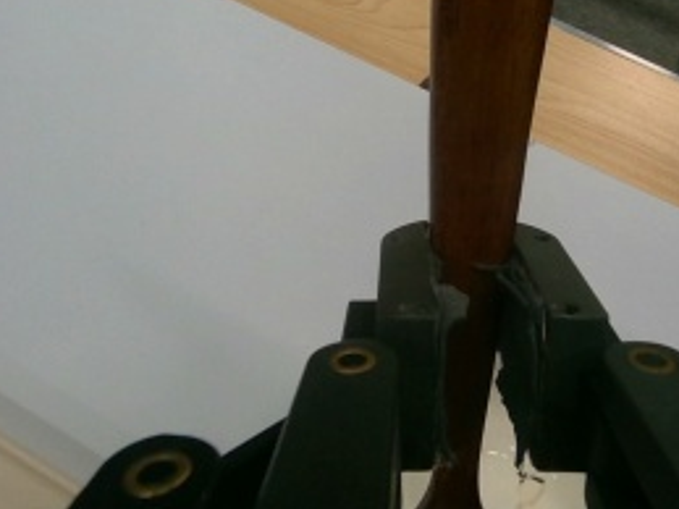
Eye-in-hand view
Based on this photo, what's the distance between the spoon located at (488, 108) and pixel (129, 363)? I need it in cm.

23 cm.

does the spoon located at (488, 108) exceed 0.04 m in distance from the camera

Yes.

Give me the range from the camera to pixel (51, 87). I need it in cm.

32 cm.

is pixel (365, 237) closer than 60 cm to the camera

Yes.

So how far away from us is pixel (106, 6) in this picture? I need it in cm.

34 cm.

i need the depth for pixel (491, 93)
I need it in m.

0.07 m.

